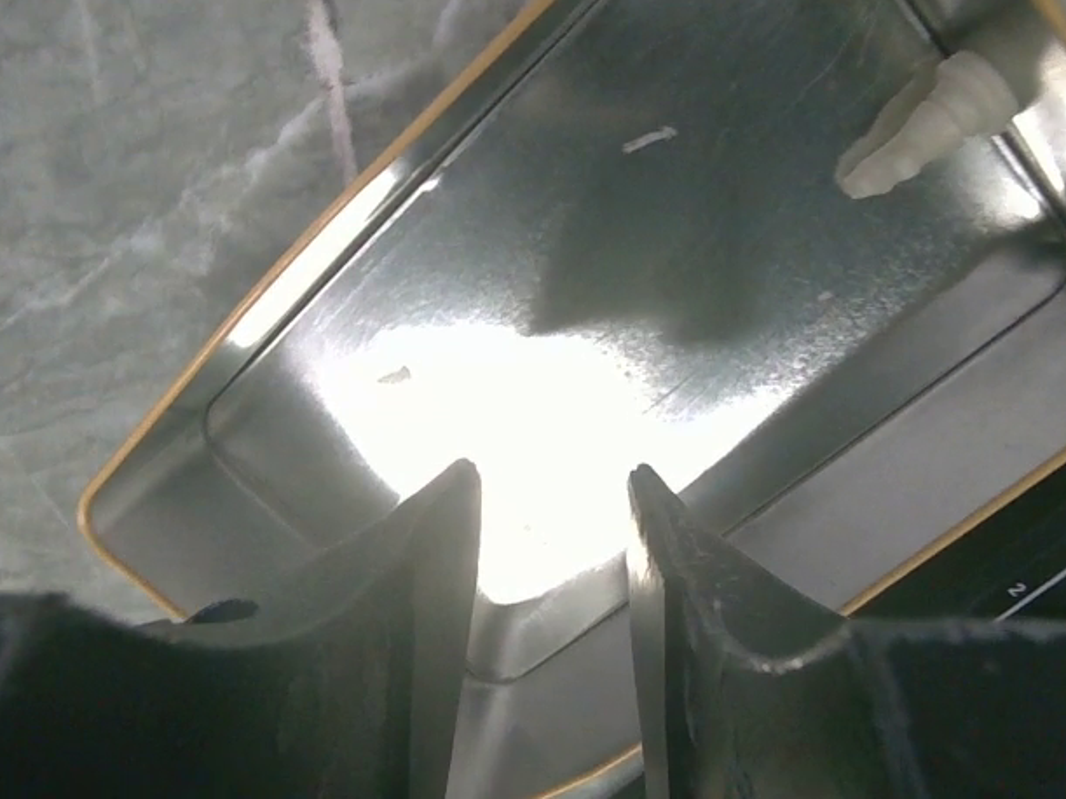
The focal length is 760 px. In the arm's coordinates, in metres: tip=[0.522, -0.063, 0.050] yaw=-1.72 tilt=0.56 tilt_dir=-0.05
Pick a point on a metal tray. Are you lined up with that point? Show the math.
Metal tray: at (583, 300)
Spot straight below the gripper: (569, 405)
Gap right in the image ≈ 0.003 m
Gap up in the image ≈ 0.027 m
Image right, in the arm's axes = (cos(yaw), sin(yaw)) = (cos(-1.72), sin(-1.72)) = (-0.149, -0.989)
Image up, in the arm's axes = (-sin(yaw), cos(yaw)) = (0.989, -0.149)
Move = gap right × image right + gap up × image up = 0.003 × (-0.149, -0.989) + 0.027 × (0.989, -0.149) = (0.026, -0.007) m
Target = tip + move = (0.522, -0.063) + (0.026, -0.007) = (0.548, -0.070) m
Length of the move = √(0.026² + (-0.007)²) = 0.027 m
Lined up (within 0.02 m)? 0.027 ≥ 0.02, so no
